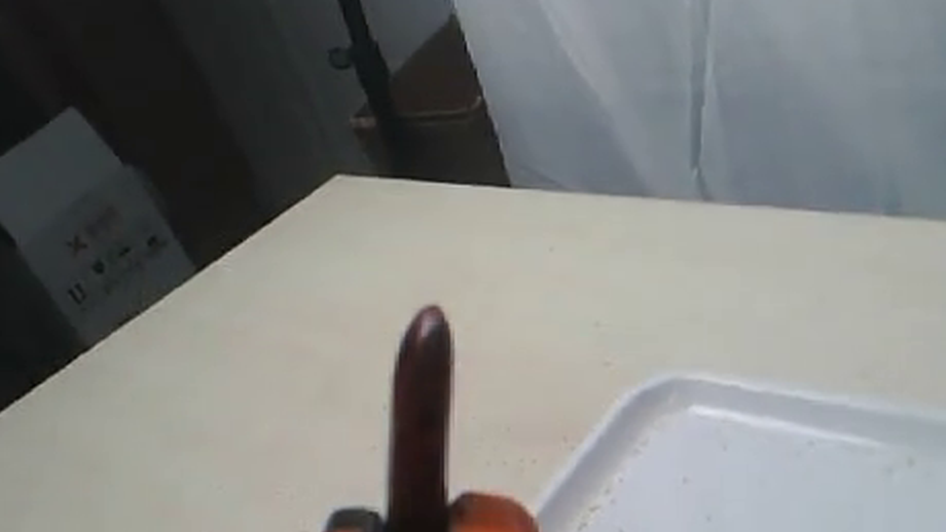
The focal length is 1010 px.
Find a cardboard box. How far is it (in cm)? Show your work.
Location: (85, 220)
Endpoints: (28, 264), (145, 182)
Span in pixels = √((145 - 28)² + (264 - 182)²) = 143 px
Physical span ≈ 21.5 cm
Distance from the camera = focal length × physical span / span in pixels = 1010 × 21.5 / 143 = 151.9 cm
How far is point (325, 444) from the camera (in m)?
0.532
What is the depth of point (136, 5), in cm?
166.6
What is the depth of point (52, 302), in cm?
141.0
